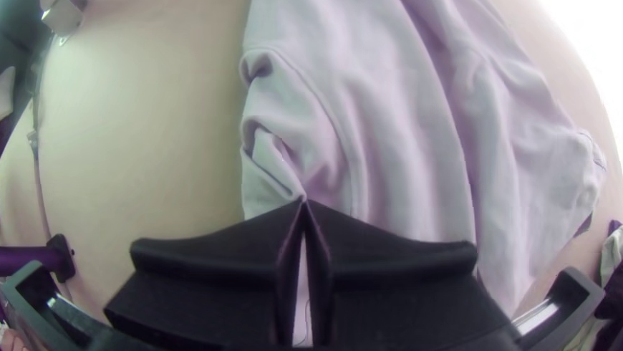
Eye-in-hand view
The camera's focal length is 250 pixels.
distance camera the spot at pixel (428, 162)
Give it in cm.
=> 12.3
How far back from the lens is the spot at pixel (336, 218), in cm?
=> 7.3
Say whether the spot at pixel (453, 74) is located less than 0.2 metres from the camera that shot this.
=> Yep
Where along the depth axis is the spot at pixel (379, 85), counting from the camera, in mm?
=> 119
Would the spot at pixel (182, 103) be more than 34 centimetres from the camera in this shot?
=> Nope
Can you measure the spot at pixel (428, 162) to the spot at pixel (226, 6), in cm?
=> 20.2
